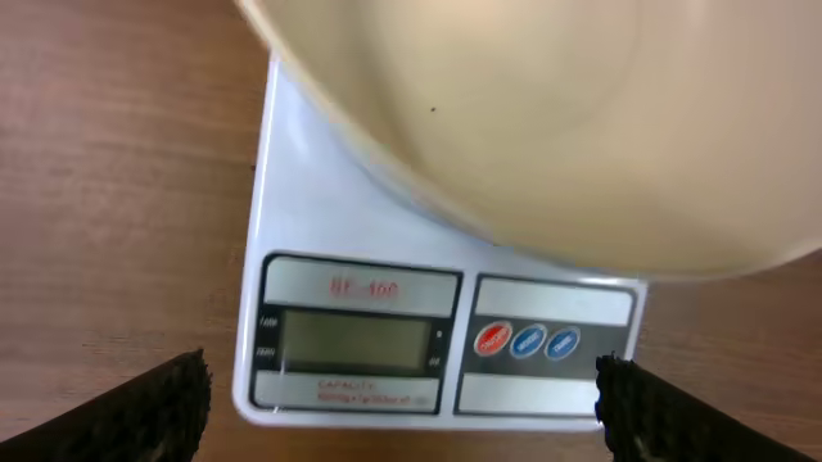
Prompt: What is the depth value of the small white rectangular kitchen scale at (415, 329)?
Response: Close to 14.8 cm.

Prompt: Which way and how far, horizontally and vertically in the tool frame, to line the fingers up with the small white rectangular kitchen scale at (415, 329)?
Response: Shift 0.2 cm to the right and 2.4 cm down.

